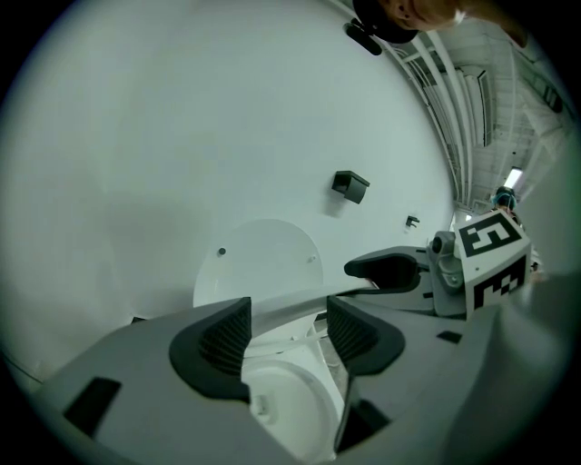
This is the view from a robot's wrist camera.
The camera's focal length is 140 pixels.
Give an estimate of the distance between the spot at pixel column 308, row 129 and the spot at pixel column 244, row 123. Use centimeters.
29.6 centimeters
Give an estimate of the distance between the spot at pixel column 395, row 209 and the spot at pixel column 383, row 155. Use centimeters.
49.4 centimeters
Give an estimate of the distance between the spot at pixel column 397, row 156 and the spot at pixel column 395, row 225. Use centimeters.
61.8 centimeters
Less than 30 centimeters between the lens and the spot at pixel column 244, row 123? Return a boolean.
false
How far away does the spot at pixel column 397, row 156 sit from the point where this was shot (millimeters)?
859 millimeters
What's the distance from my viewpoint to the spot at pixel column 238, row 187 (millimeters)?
544 millimeters
